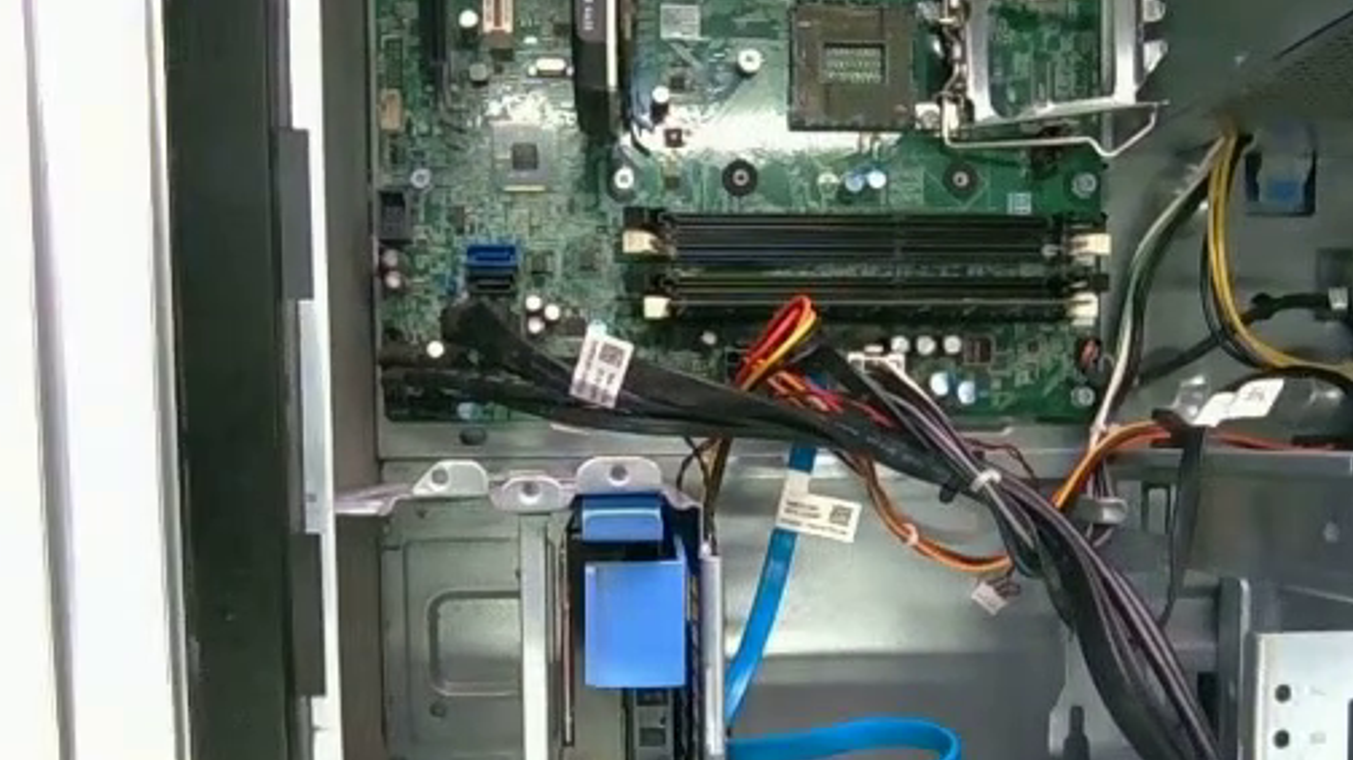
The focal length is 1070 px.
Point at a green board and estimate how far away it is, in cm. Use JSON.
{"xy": [487, 157], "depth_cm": 34.8}
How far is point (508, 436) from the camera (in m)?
0.366
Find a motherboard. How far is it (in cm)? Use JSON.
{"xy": [672, 108], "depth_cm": 35.2}
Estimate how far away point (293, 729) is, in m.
0.203
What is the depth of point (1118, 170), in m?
0.372
